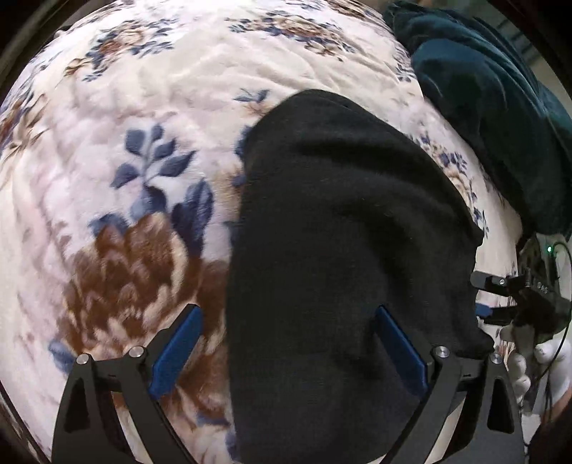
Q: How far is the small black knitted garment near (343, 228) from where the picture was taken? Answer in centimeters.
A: 11.7 cm
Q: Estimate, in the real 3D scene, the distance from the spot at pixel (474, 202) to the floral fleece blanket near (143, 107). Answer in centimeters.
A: 42.8 cm
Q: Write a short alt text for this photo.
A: A gripper reaches toward a piece of dark folded fabric lying on a soft patterned surface.
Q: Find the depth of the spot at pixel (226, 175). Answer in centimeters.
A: 13.7 cm
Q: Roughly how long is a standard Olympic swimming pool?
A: A standard Olympic swimming pool is 50 metres long.
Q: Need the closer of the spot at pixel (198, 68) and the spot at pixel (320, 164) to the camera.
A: The spot at pixel (320, 164)
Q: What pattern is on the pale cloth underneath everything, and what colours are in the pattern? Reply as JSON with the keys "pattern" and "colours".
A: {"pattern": "floral", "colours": ["brown", "blue"]}
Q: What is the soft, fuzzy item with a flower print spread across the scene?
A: A fleece blanket
